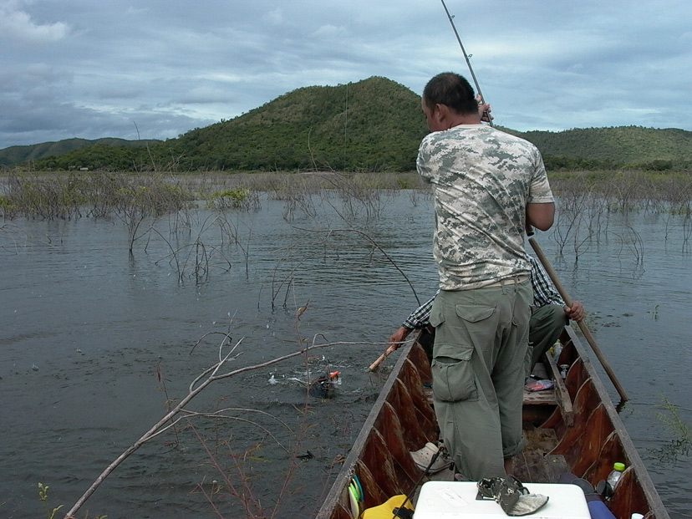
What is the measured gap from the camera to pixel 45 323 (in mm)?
9180

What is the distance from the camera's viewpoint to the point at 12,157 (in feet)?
113

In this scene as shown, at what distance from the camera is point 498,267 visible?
3072 mm

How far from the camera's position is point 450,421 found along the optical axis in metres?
3.20

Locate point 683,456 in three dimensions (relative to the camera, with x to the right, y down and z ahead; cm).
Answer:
(272, 159, 546)

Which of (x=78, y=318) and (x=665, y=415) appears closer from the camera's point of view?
(x=665, y=415)

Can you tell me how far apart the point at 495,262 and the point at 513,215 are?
249mm

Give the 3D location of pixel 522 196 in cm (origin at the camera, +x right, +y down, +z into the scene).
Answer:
(82, -29, 314)

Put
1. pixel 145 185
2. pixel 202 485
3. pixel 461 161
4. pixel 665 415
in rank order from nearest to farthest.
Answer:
pixel 461 161, pixel 202 485, pixel 665 415, pixel 145 185

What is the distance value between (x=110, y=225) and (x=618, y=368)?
1559 centimetres

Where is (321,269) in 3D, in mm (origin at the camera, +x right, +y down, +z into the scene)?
(-484, 197, 13289)

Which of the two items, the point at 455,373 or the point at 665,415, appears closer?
the point at 455,373

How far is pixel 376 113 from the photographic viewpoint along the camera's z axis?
59969 mm

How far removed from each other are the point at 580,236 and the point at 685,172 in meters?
17.3

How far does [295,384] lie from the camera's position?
6.98 metres

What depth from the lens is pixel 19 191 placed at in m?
19.3

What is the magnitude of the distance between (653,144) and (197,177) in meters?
57.6

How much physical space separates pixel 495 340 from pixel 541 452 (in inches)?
66.5

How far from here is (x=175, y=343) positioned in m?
8.48

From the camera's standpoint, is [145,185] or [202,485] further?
[145,185]

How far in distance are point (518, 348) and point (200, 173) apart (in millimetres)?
24100

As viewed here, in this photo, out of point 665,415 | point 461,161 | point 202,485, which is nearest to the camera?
point 461,161

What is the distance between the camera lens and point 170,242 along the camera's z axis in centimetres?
1614
